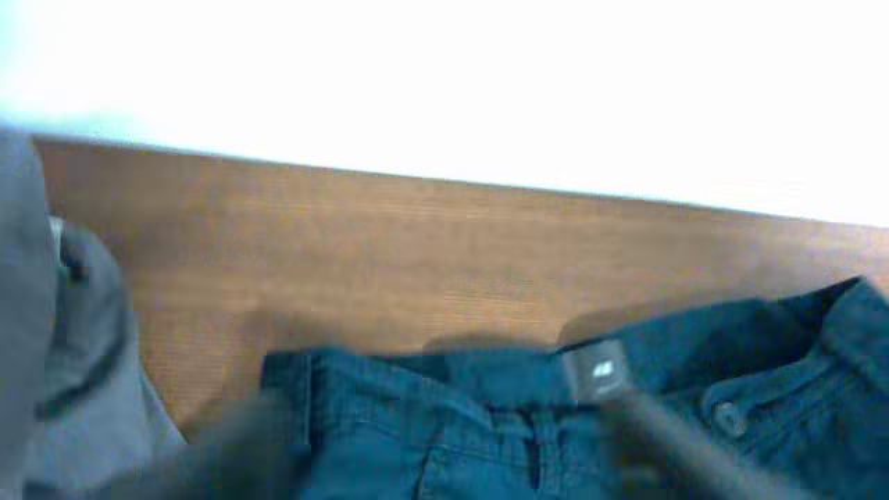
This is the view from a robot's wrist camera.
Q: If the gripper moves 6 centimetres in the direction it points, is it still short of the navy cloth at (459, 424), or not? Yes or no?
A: yes
